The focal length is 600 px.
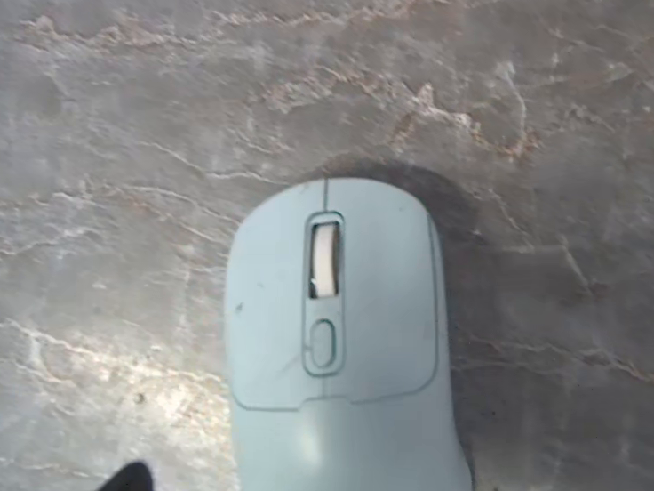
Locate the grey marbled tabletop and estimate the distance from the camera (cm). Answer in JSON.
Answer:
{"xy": [24, 103], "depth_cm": 20.3}

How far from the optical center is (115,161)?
197 millimetres

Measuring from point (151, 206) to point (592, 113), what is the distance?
13.7 cm

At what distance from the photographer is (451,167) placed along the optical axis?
17.5 centimetres

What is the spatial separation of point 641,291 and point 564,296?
2.2 centimetres

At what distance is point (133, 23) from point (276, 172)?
0.065 metres

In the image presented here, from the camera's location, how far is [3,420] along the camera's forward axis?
20.4cm

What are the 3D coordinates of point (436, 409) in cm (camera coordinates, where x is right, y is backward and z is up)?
(2.8, -14.9, -3.7)

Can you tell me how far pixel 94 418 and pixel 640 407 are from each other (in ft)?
0.525

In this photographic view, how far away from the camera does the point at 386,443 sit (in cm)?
14.5

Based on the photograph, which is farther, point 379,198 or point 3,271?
point 3,271

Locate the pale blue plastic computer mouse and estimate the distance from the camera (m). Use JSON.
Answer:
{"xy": [341, 407], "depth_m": 0.146}

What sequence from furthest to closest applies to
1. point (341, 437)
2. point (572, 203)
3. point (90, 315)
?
point (90, 315) → point (572, 203) → point (341, 437)

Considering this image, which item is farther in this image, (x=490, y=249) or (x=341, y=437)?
(x=490, y=249)

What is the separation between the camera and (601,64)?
0.165m

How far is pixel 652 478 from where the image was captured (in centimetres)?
16.4

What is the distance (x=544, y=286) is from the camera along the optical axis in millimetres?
170

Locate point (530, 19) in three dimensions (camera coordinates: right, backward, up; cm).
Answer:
(6.2, -16.9, 6.4)

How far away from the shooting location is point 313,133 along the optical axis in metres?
0.184
